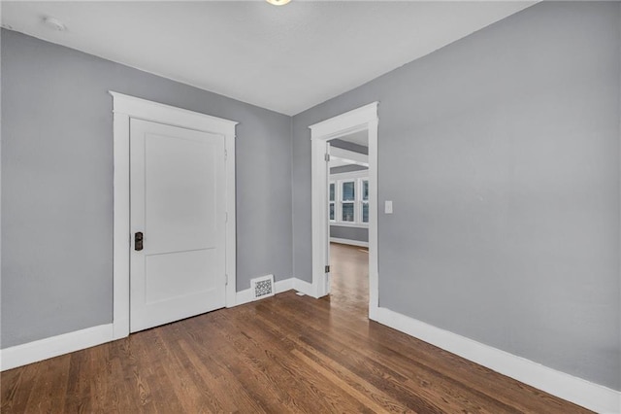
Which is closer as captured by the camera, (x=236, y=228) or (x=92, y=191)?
(x=92, y=191)

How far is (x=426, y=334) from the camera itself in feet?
7.86

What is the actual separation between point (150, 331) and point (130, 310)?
0.98ft

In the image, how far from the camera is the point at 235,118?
335 centimetres

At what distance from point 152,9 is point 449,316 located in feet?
11.1

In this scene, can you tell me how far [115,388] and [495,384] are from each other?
2681 mm

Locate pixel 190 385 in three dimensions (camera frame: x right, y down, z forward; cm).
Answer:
(-86, 128, 183)

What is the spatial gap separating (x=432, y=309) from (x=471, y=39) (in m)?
2.36

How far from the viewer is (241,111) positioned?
11.2 ft

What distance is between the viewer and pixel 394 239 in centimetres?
269

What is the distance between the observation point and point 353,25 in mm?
2010

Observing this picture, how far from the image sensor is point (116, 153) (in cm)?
247

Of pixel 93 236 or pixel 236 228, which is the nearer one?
pixel 93 236

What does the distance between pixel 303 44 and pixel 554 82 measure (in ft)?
6.14

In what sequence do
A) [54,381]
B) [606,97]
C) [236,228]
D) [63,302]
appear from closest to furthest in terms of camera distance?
[606,97]
[54,381]
[63,302]
[236,228]

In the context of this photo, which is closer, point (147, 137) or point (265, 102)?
point (147, 137)

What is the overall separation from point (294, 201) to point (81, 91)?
2639 mm

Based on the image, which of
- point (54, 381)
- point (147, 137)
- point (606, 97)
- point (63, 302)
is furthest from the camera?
point (147, 137)

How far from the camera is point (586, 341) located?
162 cm

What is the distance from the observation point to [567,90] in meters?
1.69

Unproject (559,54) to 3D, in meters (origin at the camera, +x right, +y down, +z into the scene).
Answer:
(1.67, -1.02, 1.72)

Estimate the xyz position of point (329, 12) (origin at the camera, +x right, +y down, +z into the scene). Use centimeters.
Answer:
(14, -142, 187)

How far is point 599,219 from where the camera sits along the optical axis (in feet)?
5.17
